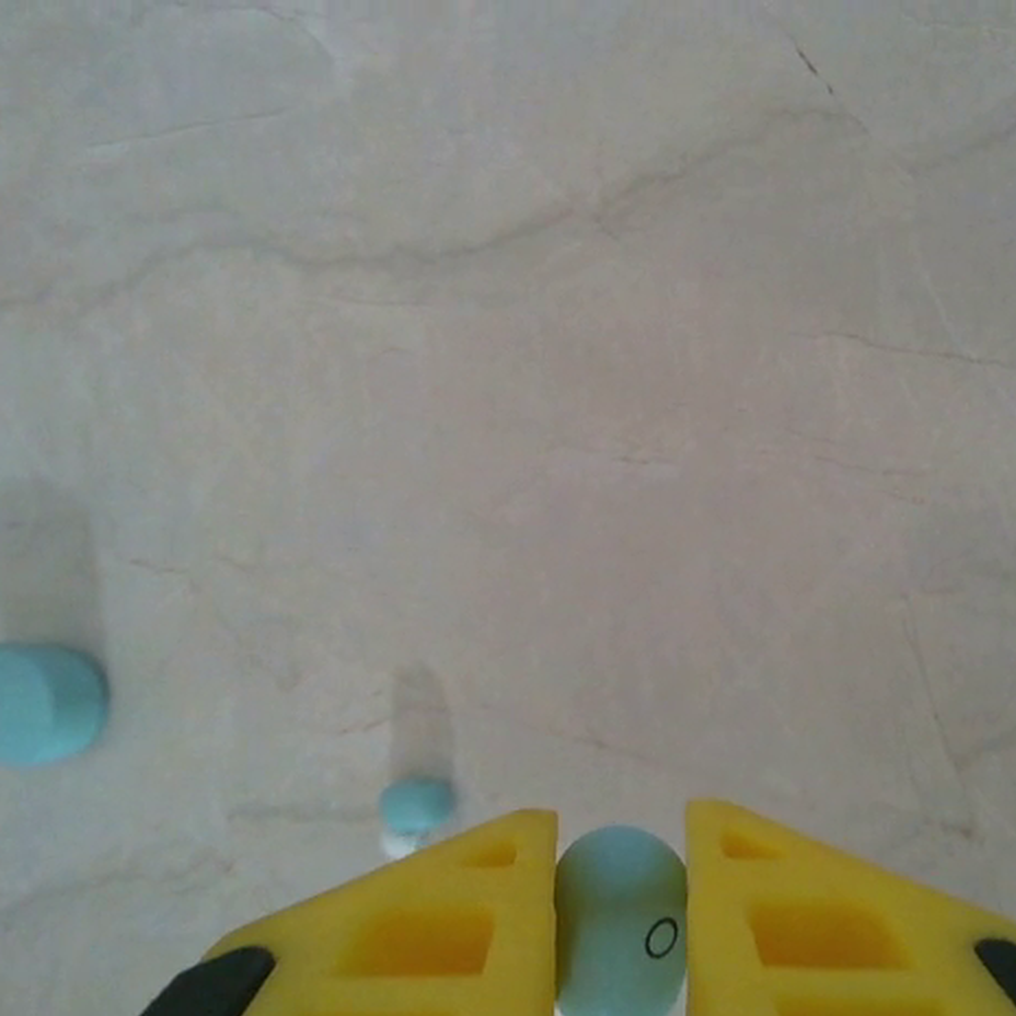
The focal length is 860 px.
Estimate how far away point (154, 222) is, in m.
0.32
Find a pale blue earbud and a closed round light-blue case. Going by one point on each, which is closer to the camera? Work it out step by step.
Pale blue earbud: at (620, 953), depth ≈ 8.4 cm
Closed round light-blue case: at (25, 701), depth ≈ 29.7 cm
Comparison: 8.4 < 29.7
Closer to the camera: pale blue earbud
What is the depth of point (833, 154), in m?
0.22
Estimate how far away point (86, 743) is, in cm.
31.1
